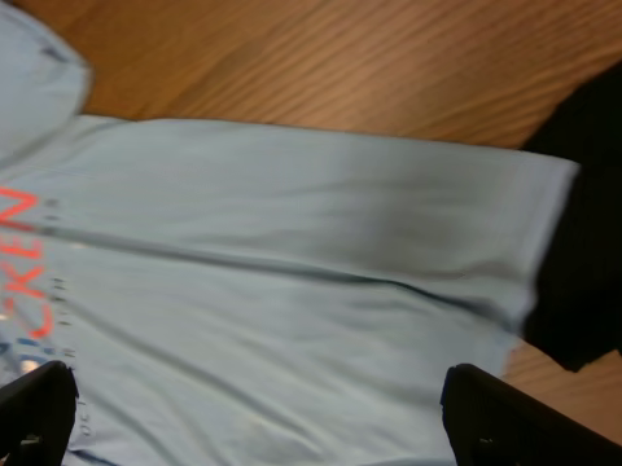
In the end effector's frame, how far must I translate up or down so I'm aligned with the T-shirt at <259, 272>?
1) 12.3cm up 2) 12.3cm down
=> 2) 12.3cm down
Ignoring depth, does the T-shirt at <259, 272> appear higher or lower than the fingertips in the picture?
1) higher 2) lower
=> 1) higher
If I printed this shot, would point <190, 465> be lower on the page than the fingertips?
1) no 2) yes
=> 2) yes
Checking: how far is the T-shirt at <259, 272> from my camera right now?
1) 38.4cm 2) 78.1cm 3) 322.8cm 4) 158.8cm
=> 1) 38.4cm
